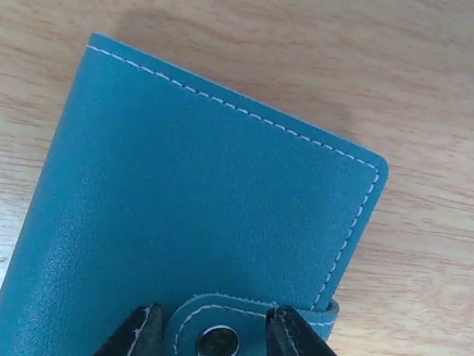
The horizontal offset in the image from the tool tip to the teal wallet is 0.6 centimeters to the left.
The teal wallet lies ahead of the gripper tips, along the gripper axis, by 1.0 centimeters.
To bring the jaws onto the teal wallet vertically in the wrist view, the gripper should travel 2.8 centimeters up.
